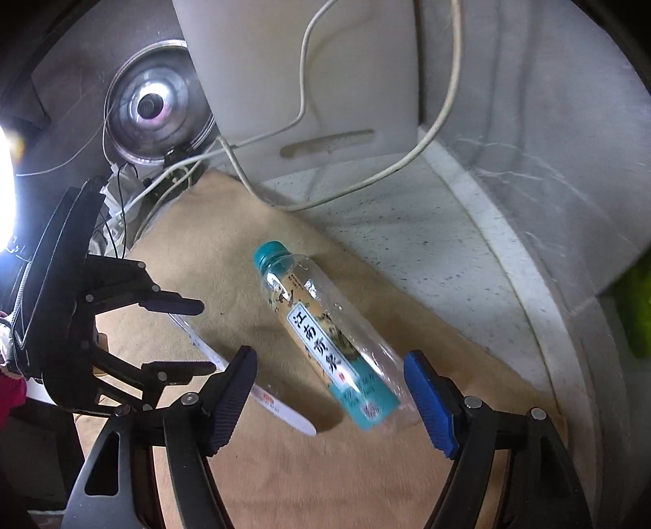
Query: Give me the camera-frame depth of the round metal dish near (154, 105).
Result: 31 cm.
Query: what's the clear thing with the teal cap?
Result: It's an empty-looking plastic drink bottle.
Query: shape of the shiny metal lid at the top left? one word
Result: Round
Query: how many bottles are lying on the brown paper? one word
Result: One
